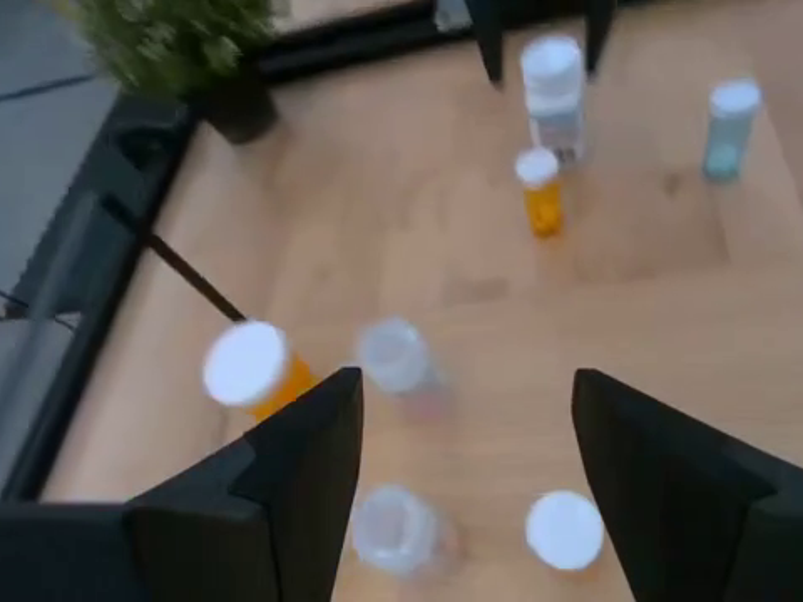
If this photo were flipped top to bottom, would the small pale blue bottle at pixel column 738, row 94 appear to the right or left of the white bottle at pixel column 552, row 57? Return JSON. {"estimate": "right"}
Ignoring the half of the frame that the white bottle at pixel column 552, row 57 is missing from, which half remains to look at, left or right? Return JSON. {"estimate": "right"}
